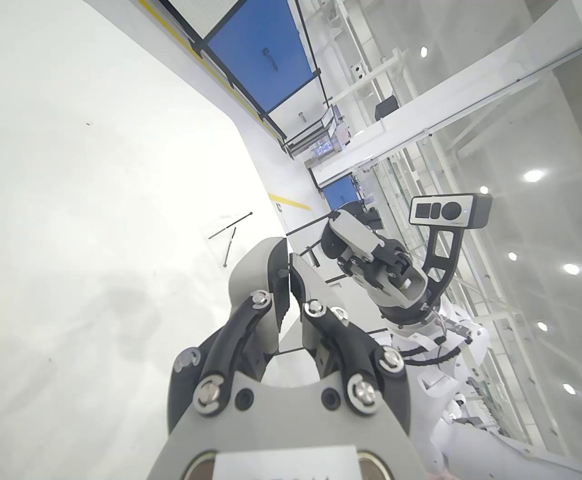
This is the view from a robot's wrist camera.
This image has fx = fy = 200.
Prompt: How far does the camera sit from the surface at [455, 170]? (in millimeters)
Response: Estimated at 3431 mm.

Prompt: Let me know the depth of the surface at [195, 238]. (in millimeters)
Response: Looks like 295 mm.

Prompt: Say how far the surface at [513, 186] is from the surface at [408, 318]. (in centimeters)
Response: Somewhere around 412.8 cm.

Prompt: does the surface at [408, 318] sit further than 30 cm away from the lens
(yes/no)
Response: No.

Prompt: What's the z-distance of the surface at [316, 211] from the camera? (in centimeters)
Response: Roughly 295.5 cm from the viewpoint.

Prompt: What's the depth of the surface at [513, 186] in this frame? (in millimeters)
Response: I'd estimate 2837 mm.

